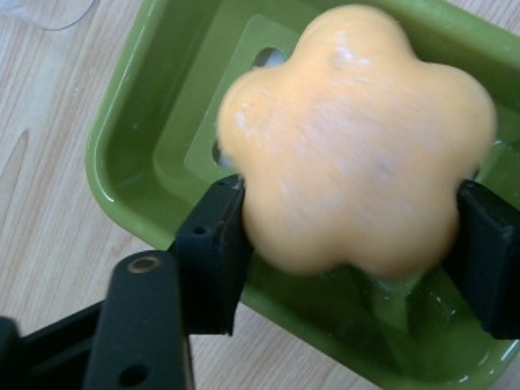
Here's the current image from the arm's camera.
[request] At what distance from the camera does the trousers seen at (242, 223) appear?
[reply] No trousers in this image.
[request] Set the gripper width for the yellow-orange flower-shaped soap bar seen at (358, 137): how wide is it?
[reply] 2.4 inches.
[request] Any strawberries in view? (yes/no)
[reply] No.
